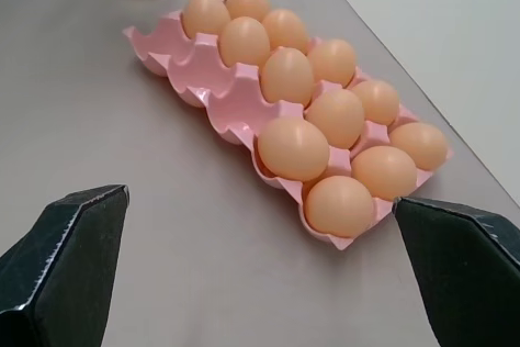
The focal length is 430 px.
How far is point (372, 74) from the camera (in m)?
0.41
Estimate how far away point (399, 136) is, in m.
0.31
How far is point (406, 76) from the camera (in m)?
0.41
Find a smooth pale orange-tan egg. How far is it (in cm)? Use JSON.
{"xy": [294, 149], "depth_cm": 26.4}
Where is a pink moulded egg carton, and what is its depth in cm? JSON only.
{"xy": [201, 79], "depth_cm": 32.7}
